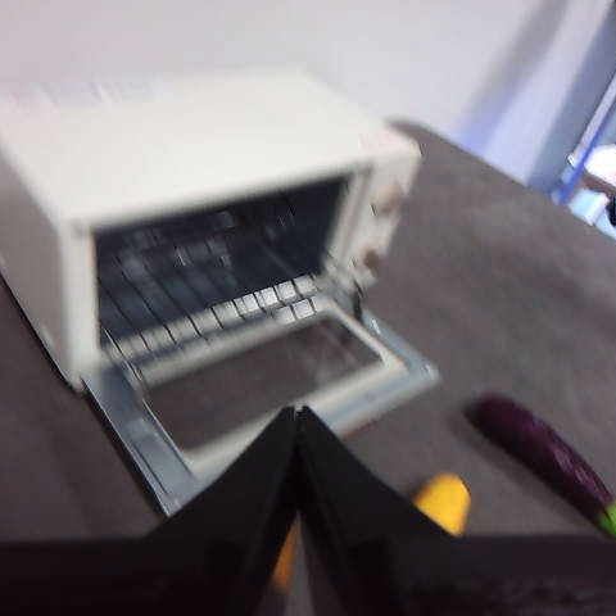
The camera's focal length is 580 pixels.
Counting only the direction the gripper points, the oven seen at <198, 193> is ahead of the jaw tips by 33.5 centimeters.
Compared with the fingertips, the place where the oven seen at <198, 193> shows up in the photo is higher.
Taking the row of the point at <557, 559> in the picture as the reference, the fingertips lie above it.
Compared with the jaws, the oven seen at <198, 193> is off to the left.
